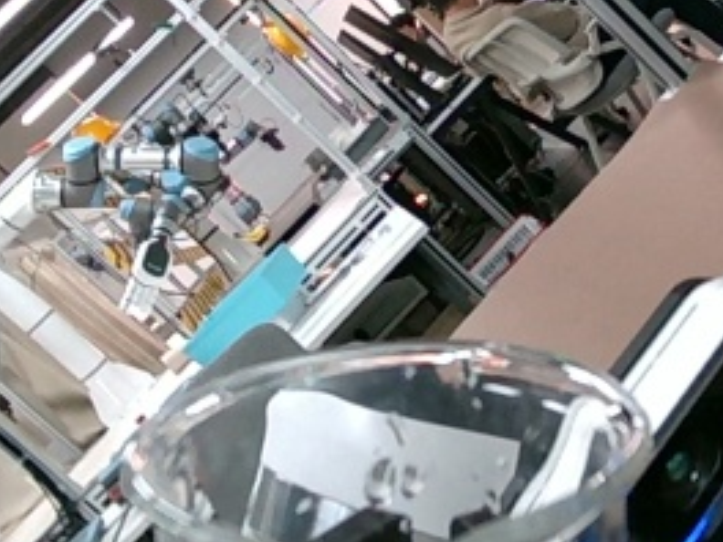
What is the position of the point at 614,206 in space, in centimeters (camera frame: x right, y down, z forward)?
(28.4, -7.1, 116.8)

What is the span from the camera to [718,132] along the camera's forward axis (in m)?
1.058

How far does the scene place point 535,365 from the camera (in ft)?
0.454

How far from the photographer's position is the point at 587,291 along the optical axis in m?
1.033

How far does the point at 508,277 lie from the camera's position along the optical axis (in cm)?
131.0

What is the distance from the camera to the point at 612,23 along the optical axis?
1.308 m

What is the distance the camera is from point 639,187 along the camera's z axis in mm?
1141

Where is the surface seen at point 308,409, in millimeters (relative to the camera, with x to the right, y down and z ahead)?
(-6, 17, 136)

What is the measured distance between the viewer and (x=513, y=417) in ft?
0.441

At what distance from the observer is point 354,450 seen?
0.131 metres

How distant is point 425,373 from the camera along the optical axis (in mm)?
141
